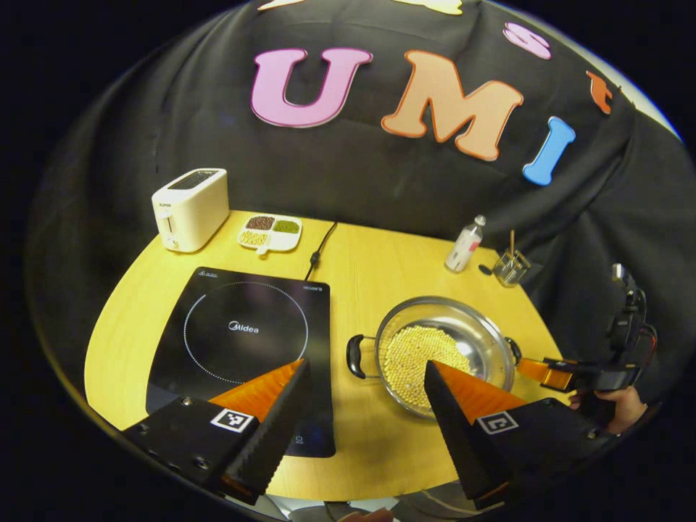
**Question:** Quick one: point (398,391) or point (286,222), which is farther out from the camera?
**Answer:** Point (286,222) is the farther one.

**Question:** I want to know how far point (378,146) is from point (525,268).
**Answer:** It's about 57.3 cm.

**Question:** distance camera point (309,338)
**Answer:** Maybe 31.4 cm.

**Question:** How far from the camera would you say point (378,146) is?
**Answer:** Approximately 52.1 cm.

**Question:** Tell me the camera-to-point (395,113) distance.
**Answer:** Depth: 44.4 cm.

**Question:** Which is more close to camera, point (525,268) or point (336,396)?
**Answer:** Point (336,396), I think.

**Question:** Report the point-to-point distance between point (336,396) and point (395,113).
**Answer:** About 65.9 cm apart.

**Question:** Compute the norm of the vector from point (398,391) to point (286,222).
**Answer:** roughly 53.7 cm

